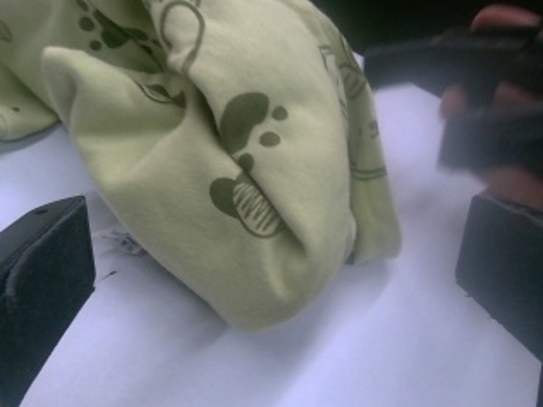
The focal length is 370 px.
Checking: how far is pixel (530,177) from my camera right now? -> 204 mm
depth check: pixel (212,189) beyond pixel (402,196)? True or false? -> False
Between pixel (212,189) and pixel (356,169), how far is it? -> 88 mm
